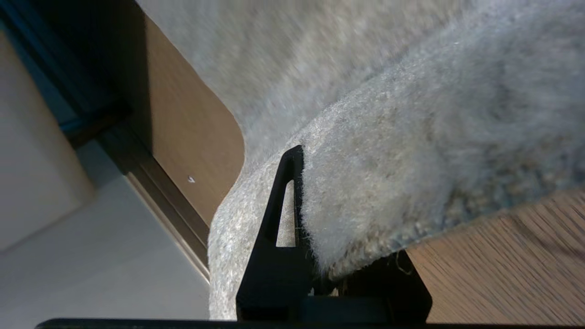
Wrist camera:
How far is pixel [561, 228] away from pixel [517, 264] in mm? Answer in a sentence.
I get 45 millimetres.
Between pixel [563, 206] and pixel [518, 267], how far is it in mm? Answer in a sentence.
The distance is about 61 millimetres.
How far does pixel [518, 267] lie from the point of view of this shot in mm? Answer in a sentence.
Its depth is about 188 millimetres.
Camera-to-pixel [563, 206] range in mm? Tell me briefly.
About 148 millimetres from the camera.
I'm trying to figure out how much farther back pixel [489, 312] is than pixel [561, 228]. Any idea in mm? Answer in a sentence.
It's 75 millimetres deeper.
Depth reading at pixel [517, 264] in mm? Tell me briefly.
About 187 millimetres from the camera.
